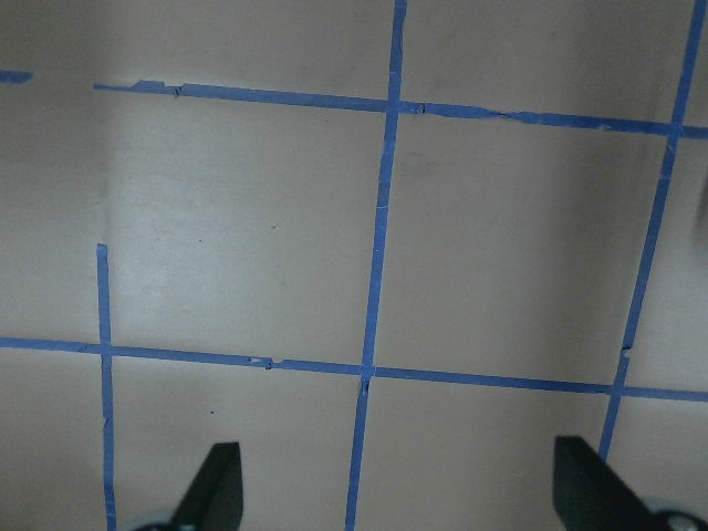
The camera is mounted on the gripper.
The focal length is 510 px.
Input: What's the camera's distance to the spot at pixel x=529, y=455? Round it.
Output: ~50 cm
Input: Work out how far the spot at pixel x=297, y=106 is from the spot at pixel x=529, y=455. Round it.
Output: ~40 cm
Input: Distance, the spot at pixel x=77, y=159 to the spot at pixel x=129, y=34? Round it.
Output: ~11 cm
Input: What's the range from the camera to the spot at pixel x=129, y=34? Round it.
Output: ~42 cm
Input: i need the depth for the spot at pixel x=446, y=212
Round it.
Output: ~45 cm
Input: Check whether the distance from the camera to the spot at pixel x=77, y=159 exceeds 60 cm. (Y/N)
Output: N
Input: How much distance lies between the spot at pixel x=48, y=282 and the spot at pixel x=252, y=392, point to point? Round it.
Output: ~21 cm
Input: What depth does the camera see the spot at pixel x=252, y=392 at? Round it.
Output: ~49 cm
